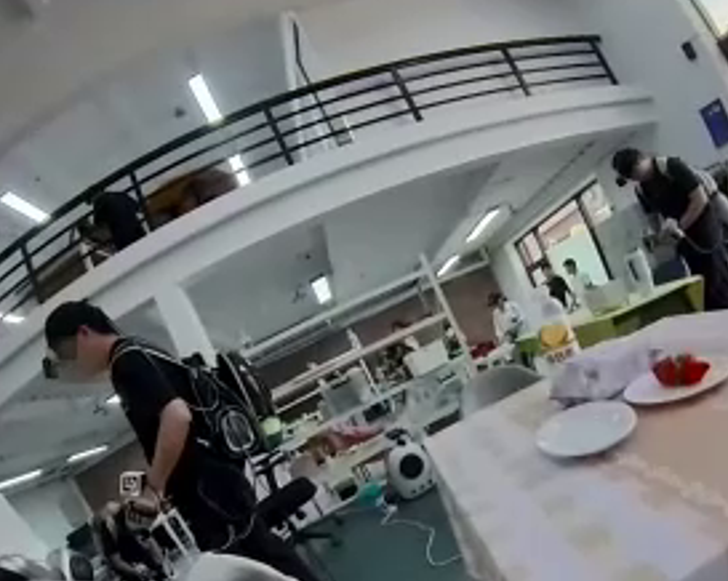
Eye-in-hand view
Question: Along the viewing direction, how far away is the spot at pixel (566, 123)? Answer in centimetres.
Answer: ~397.9 cm

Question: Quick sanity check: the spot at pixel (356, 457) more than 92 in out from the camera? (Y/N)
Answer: Y

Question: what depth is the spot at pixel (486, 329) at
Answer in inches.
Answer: ~202.6 in

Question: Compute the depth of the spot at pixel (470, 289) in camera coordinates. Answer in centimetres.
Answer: ~536.9 cm

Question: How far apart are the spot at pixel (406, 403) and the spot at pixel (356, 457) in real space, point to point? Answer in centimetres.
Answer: ~67.8 cm

